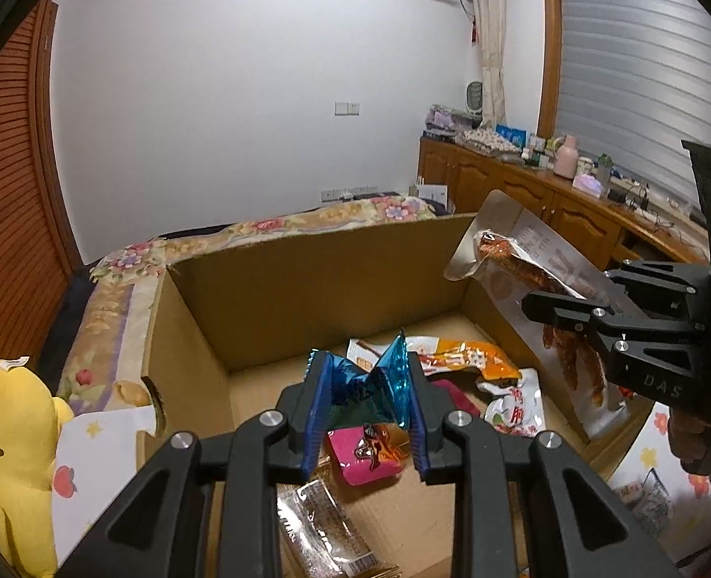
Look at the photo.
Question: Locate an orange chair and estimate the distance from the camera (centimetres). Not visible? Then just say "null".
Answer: null

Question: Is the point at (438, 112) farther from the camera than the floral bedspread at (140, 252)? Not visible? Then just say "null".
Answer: Yes.

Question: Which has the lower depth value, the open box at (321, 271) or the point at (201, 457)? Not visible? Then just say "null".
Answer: The point at (201, 457).

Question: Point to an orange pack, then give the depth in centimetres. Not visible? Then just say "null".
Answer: (473, 358), 25.8 centimeters

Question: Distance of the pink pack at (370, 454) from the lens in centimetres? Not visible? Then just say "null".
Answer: 18.0 centimeters.

